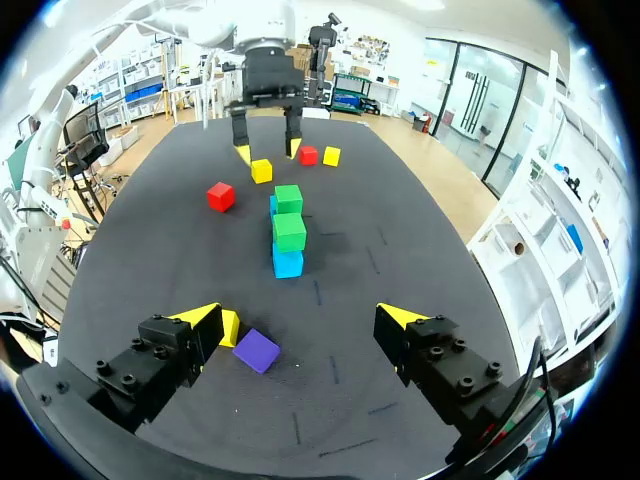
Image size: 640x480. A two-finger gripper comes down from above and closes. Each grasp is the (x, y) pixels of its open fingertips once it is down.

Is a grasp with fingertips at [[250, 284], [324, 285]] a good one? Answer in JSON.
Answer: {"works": false, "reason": "misses"}

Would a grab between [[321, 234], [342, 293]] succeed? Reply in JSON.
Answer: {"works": false, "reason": "misses"}

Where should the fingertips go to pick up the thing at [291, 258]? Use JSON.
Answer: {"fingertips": [[263, 249], [311, 246]]}

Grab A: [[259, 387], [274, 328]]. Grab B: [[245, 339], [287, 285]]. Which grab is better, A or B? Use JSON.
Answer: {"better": "A", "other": "finger_hits_object"}

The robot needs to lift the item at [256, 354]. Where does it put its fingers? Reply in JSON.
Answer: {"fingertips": [[239, 375], [277, 333]]}

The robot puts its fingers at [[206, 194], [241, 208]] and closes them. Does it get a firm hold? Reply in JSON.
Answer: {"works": true}

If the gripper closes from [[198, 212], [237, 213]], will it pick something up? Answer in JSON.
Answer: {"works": false, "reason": "slips"}

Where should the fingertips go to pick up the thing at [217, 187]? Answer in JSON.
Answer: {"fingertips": [[204, 201], [240, 201]]}

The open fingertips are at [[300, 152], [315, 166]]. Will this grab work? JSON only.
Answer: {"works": true}

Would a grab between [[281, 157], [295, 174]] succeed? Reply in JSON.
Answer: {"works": false, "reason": "misses"}

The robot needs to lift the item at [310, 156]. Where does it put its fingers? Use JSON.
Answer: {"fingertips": [[296, 160], [318, 158]]}

